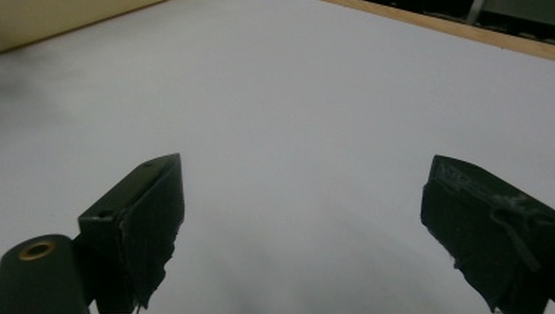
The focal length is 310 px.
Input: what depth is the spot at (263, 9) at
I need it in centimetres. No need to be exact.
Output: 44 cm.
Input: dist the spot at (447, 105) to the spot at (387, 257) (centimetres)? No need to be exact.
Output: 17 cm.
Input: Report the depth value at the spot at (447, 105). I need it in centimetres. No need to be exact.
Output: 28 cm.
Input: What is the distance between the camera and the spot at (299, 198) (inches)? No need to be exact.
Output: 8 in.
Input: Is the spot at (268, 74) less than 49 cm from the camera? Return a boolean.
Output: True
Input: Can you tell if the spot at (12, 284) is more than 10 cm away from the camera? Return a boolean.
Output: False
